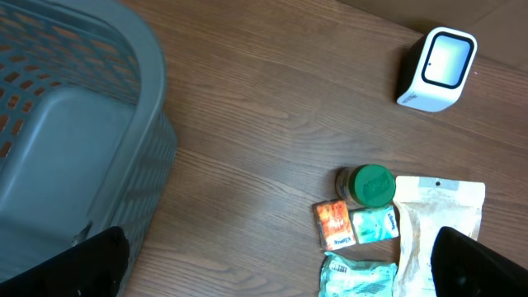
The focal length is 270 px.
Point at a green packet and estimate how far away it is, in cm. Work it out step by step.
Pixel: (374, 225)
Edges: (353, 228), (395, 219)
Span in the image = sqrt((395 - 353)^2 + (228 - 219)^2) = 43 px
Physical span: about 7.5 cm
Depth = focal length * physical span / span in the image = 270 * 7.5 / 43 = 47.1 cm
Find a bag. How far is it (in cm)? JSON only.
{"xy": [437, 202], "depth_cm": 46.7}
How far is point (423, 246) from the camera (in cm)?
44.9
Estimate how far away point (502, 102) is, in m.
0.529
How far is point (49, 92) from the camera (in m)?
0.428
